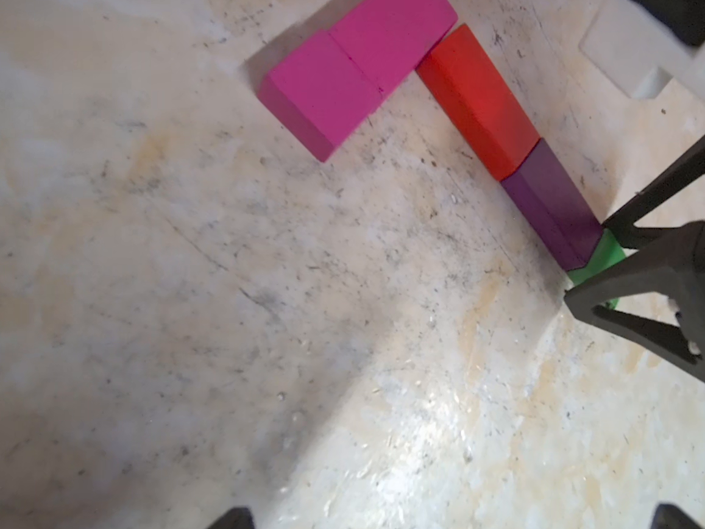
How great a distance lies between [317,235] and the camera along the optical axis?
6.21 inches

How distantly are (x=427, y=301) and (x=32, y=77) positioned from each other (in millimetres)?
134

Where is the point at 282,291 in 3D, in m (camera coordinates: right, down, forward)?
(-0.022, 0.009, 0.150)

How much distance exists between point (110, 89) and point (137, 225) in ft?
0.126

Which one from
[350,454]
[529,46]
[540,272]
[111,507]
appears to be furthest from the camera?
[529,46]

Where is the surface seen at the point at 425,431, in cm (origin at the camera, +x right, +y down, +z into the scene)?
(3.0, 6.3, 15.8)

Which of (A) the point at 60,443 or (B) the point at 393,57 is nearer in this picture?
(A) the point at 60,443

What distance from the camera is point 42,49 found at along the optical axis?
0.140m

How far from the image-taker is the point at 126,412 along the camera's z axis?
12.9 centimetres

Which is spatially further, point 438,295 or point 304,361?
point 438,295

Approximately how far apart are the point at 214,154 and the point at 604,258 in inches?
7.23

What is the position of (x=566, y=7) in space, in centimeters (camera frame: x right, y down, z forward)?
(13.0, -14.7, 23.7)

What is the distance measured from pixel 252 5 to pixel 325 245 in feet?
0.275

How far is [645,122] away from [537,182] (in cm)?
14.4

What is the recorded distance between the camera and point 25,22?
5.52 inches

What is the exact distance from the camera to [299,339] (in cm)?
14.9

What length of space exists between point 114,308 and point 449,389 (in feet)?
0.382

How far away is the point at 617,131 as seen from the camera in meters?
0.240

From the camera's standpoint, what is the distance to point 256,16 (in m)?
0.165

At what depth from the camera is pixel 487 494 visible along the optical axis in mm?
163

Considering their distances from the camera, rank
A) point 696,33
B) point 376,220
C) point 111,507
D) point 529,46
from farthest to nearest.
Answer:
point 529,46
point 376,220
point 111,507
point 696,33

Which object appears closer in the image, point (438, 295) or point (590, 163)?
point (438, 295)

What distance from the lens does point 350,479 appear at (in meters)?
0.145
